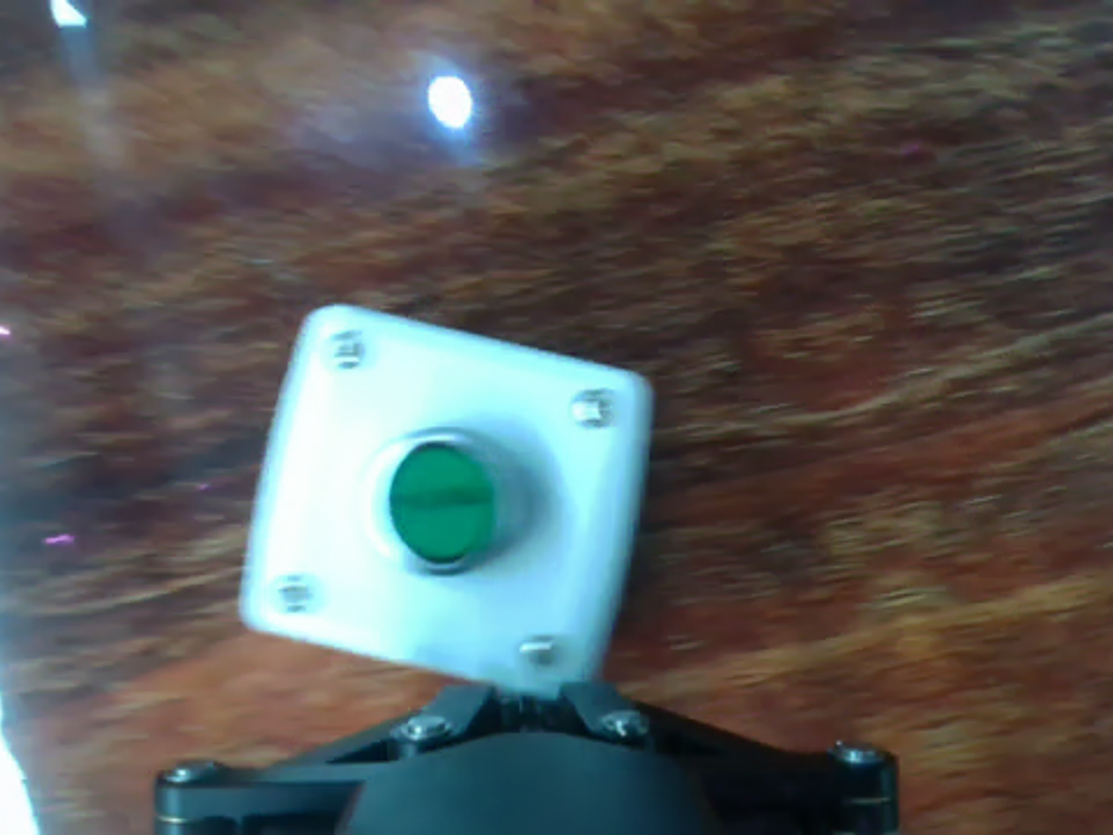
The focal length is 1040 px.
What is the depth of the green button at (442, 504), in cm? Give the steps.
Real size ~ 2.3 cm
Edges: (442, 444), (442, 562)
Size in pixels = 562 - 444 = 118 px
Distance from the camera = focal length * real size / size in pixels = 1040 * 2.3 / 118 = 20.3 cm
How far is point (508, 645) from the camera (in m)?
0.21
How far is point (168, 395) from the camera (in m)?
0.29
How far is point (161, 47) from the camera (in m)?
0.29
